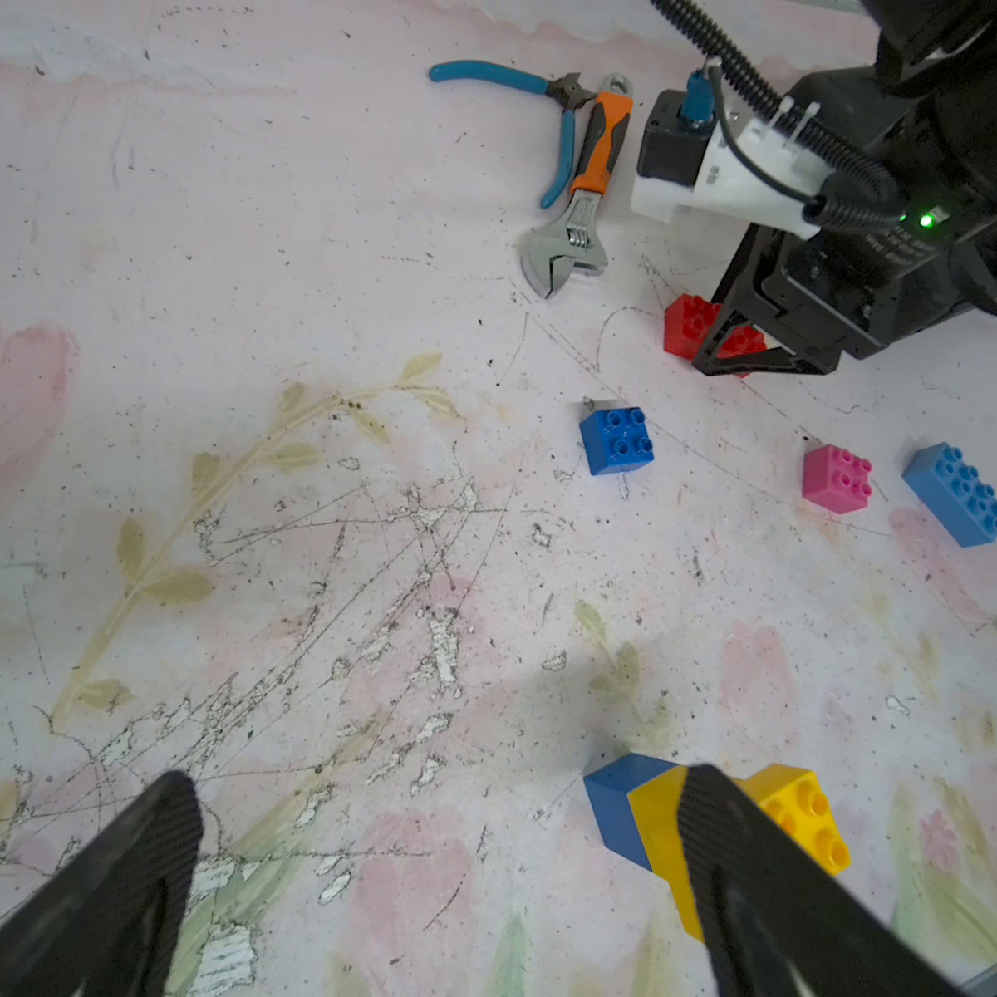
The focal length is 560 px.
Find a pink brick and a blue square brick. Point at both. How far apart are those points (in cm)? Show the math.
Pink brick: pixel (836, 486), depth ≈ 35.5 cm
Blue square brick: pixel (620, 451), depth ≈ 31.7 cm
Gap in the image plane ≈ 15.1 cm
Depth gap = 35.5 - 31.7 = 3.8 cm
Distance = sqrt(gap in the image plane^2 + depth gap^2) = sqrt(15.1^2 + 3.8^2) = 15.6 cm
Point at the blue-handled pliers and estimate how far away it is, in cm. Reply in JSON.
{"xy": [564, 91], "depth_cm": 40.2}
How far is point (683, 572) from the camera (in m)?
0.331
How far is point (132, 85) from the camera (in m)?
0.319
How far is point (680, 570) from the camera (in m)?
0.331
